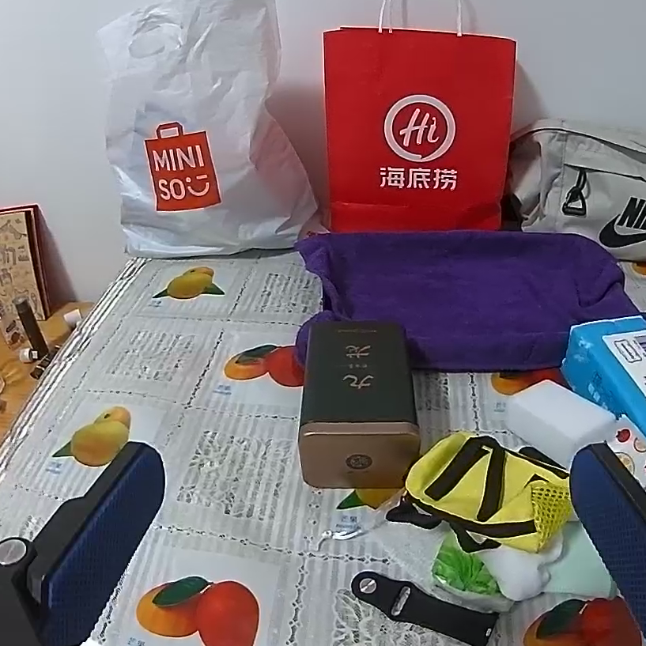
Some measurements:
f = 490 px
Q: Wider than 20 centimeters? I mean the dark tin box at x=357, y=403. Yes or no?
A: No.
Q: Compare the depth of the blue tissue pack at x=645, y=384 and the red paper bag at x=417, y=131; which is closer to the camera?
A: blue tissue pack
Q: What's the 3D distance the black watch strap at x=423, y=609 to the dark tin box at x=357, y=403? [centimeters] Just the number.
A: 14.5
Q: Give an estimate of the distance between the blue tissue pack at x=645, y=384 and the red paper bag at x=417, y=131. [centimeters] Just the number.
A: 38.5
Q: How far apart, point to point, are the purple towel at x=466, y=296 and the white sponge at x=553, y=414? [centimeters] Just the number.
A: 21.8
Q: How distant is the grey Nike bag at x=621, y=201 from the white Miniso bag at x=194, y=137? [centimeters] Just the number.
A: 53.5
